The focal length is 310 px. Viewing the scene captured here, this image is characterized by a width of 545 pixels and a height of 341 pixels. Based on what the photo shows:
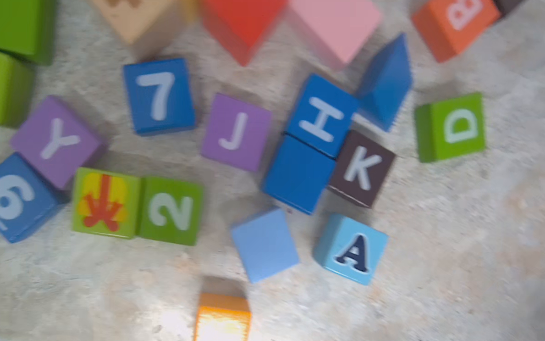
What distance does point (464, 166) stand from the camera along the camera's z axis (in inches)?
7.53

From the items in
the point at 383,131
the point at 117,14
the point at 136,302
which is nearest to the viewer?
the point at 117,14

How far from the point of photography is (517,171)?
0.198m

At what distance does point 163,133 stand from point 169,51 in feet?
0.127

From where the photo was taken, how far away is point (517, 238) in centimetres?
19.9

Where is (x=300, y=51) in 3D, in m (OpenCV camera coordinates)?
(0.014, -0.057, 0.173)

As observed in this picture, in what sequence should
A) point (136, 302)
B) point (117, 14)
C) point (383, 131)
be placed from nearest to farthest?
point (117, 14)
point (136, 302)
point (383, 131)

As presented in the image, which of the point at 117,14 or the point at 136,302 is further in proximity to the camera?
the point at 136,302

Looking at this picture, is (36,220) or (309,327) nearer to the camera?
(36,220)

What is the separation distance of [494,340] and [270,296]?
152mm

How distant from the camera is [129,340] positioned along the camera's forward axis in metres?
0.154

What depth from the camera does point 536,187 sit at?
0.200 meters

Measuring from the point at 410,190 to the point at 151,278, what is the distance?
0.154m

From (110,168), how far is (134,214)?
0.102 ft

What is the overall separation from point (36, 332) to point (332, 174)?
0.175 metres

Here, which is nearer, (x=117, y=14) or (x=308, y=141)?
(x=117, y=14)

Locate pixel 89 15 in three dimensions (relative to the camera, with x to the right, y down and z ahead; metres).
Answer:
(-0.089, -0.069, 0.153)

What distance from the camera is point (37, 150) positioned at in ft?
0.442

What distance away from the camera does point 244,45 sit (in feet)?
0.474

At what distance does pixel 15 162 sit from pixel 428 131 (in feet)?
0.669

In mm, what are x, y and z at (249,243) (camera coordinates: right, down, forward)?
(-12, 36, 153)

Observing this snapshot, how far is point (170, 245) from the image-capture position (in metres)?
0.159

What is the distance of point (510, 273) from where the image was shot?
19.8cm
